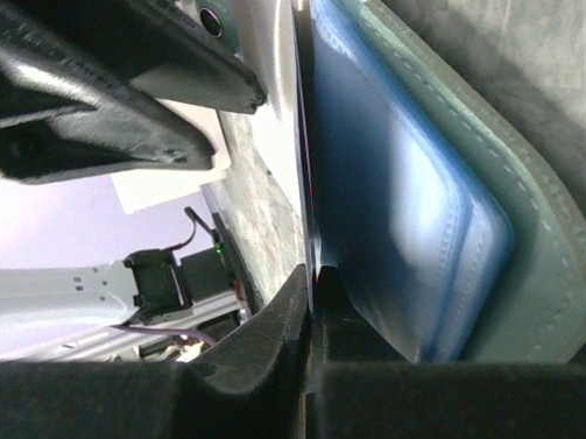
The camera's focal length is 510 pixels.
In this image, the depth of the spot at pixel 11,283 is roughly fifty-one centimetres.
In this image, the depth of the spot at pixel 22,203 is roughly eighty-four centimetres.
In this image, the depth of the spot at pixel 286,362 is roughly eight centimetres.
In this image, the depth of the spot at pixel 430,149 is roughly seven centimetres.
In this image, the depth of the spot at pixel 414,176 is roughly eight centimetres.
